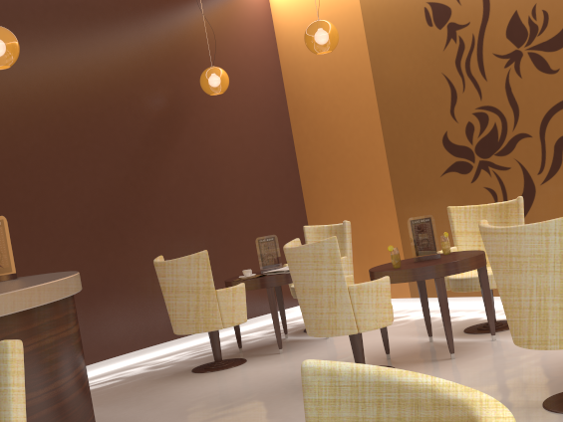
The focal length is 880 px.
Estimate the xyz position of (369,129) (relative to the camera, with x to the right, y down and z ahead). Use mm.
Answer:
(916, -848, 9182)

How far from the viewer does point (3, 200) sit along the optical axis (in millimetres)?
7877

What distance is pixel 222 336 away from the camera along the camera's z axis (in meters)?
9.39

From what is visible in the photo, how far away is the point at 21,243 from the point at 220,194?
238 cm

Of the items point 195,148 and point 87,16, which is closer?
point 87,16

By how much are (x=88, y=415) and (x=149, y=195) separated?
14.6ft

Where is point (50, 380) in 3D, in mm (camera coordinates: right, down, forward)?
(-1128, 830, 4371)

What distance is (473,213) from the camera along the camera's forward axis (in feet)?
24.5

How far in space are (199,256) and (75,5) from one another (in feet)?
10.2

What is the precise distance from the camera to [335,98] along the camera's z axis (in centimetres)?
954

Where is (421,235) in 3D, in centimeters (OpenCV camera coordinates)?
(105, 18, 663)

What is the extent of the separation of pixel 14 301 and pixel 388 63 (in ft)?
18.2

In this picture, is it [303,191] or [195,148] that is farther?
[303,191]

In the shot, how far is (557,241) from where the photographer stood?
4200 millimetres

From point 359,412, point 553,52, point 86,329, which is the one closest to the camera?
point 359,412

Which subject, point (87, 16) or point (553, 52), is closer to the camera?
point (553, 52)

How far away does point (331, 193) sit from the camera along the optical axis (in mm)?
9841

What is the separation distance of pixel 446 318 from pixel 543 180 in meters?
1.98

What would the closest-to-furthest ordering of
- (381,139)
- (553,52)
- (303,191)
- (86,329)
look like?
(553,52) → (86,329) → (381,139) → (303,191)

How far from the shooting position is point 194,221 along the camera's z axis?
9.37 metres

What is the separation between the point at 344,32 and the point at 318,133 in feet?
3.98

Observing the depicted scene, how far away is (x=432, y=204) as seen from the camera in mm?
8592

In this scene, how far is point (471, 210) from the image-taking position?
7474mm
